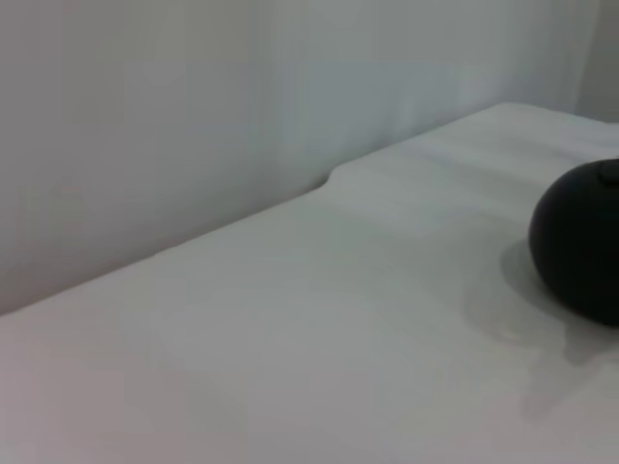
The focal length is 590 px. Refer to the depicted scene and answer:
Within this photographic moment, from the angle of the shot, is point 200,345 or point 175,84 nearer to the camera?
point 200,345

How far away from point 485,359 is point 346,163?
1.045 ft

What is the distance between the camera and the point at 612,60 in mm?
932

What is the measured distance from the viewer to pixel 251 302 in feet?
1.300

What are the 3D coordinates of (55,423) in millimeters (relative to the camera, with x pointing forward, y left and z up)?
(299, 124, -95)

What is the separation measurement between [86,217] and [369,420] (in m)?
0.257

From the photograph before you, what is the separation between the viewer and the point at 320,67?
1.807 ft

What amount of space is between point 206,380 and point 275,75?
290mm

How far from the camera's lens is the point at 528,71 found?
84.9 centimetres

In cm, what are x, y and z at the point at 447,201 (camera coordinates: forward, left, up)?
(54.6, -13.4, 3.1)

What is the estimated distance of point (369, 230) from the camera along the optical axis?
491mm

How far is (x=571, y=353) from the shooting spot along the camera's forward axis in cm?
35.6

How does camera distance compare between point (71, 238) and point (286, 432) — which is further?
point (71, 238)

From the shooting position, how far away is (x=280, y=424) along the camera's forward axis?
30.0 centimetres

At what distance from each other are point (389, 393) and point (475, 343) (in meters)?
0.074

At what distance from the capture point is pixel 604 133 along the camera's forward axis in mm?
733

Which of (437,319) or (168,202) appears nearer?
(437,319)
